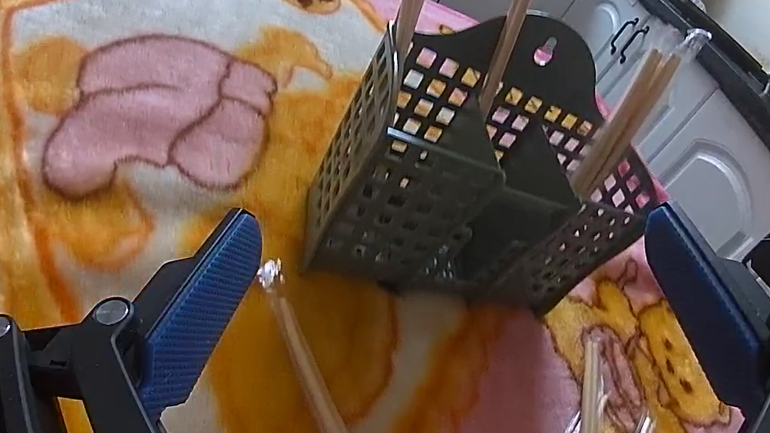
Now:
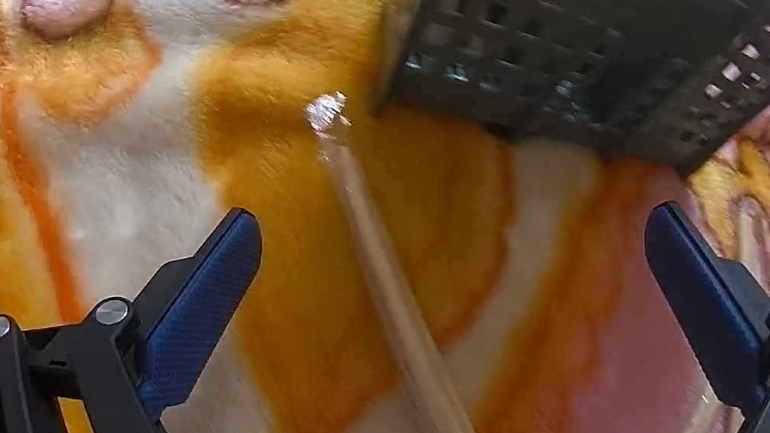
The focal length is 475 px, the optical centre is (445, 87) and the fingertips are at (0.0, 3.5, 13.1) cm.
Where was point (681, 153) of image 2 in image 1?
[534, 298]
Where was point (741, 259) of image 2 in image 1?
[588, 377]
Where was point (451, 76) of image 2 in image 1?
[355, 253]
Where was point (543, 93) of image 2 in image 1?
[418, 263]
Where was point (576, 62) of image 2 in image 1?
[442, 244]
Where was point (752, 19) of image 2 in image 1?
[573, 215]
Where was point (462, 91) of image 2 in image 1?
[362, 262]
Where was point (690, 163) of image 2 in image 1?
[544, 304]
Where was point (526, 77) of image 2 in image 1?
[405, 255]
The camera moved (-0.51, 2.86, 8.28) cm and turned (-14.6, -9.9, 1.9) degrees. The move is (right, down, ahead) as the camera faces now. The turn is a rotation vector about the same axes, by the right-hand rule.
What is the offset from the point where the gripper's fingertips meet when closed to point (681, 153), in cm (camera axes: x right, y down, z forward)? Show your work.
In image 1: (534, 298)
Lens distortion: too large to triangulate
Depth ≈ 21.7 cm
Right of the camera ≈ 11.9 cm
Down from the camera ≈ 3.4 cm
Offset = (right, down, depth) − fingertips = (11.9, 3.4, 21.7) − (0.0, 3.5, 13.1) = (11.9, -0.1, 8.6) cm
Between the fingers? no
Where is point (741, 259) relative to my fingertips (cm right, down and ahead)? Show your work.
In image 1: (588, 377)
Lens distortion: too large to triangulate
Depth ≈ 19.9 cm
Right of the camera ≈ 15.4 cm
Down from the camera ≈ 9.0 cm
Offset = (right, down, depth) − fingertips = (15.4, 9.0, 19.9) − (0.0, 3.5, 13.1) = (15.4, 5.5, 6.8) cm
Between the fingers? no
